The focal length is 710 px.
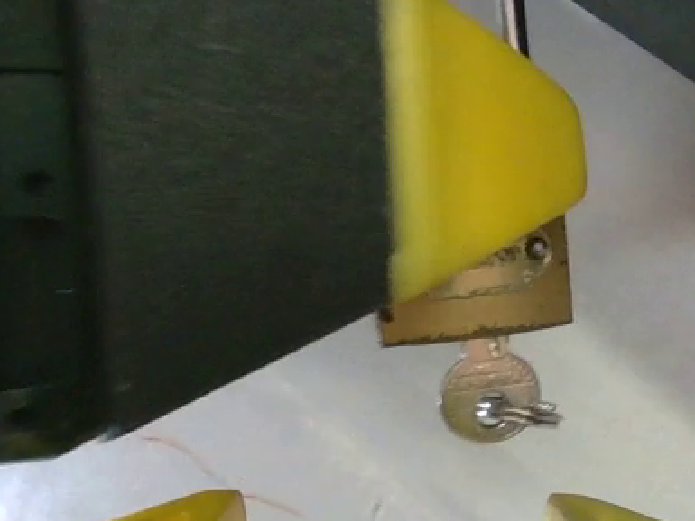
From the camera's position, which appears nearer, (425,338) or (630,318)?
(425,338)

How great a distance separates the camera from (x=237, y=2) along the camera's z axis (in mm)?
66

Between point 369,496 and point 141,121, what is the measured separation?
0.379 ft

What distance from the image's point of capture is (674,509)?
13.1cm

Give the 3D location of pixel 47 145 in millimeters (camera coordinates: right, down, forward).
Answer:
(-28, -11, 69)

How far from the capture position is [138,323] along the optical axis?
0.066m

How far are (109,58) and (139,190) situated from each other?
0.038ft

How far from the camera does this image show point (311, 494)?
16.3 centimetres

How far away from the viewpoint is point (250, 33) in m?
0.067

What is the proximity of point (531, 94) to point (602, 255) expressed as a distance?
0.217 feet

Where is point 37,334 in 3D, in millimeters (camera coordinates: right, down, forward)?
(-30, 7, 70)

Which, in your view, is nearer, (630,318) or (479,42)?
(479,42)

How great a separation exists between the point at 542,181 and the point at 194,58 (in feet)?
0.143

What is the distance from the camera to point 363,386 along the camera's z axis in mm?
159

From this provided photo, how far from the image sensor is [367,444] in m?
0.158

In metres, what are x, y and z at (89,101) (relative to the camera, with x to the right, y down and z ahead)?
(-0.022, -0.014, 0.063)

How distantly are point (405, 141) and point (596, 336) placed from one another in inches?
3.37

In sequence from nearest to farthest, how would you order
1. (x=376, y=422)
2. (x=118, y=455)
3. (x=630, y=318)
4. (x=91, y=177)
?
1. (x=91, y=177)
2. (x=630, y=318)
3. (x=376, y=422)
4. (x=118, y=455)

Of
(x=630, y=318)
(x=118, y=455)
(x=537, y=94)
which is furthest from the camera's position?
(x=118, y=455)

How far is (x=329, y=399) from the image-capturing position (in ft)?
0.533

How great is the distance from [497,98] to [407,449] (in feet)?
0.314

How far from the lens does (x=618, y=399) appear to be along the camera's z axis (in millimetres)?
137

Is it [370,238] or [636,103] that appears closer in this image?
[370,238]
